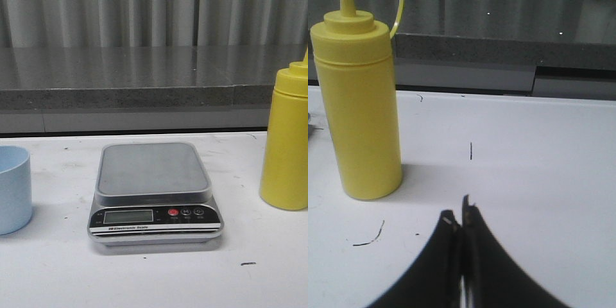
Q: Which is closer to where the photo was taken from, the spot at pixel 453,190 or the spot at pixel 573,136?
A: The spot at pixel 453,190
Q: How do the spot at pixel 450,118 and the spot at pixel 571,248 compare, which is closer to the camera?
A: The spot at pixel 571,248
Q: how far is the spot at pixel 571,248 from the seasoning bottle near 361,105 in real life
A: 8.8 inches
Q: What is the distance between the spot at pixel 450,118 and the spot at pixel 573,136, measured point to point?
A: 6.9 inches
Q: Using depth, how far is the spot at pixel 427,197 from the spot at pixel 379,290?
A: 4.2 inches
